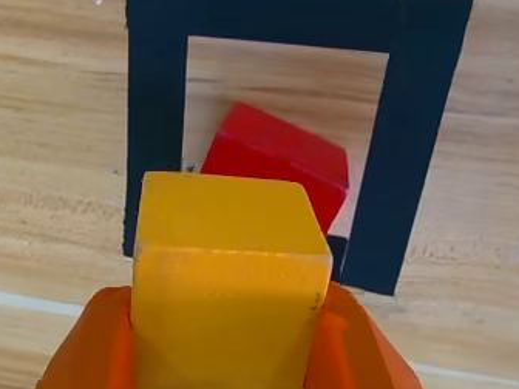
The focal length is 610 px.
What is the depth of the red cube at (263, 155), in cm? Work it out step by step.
Real size ≈ 4.0 cm
Edge pixels: (216, 131), (347, 198)
Apparent size = √((347 − 216)² + (198 − 131)²) = 147 px
Depth = focal length × real size / apparent size = 610 × 4.0 / 147 = 16.6 cm
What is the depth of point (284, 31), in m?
0.186
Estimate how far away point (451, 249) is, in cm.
20.7
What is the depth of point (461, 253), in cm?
20.7
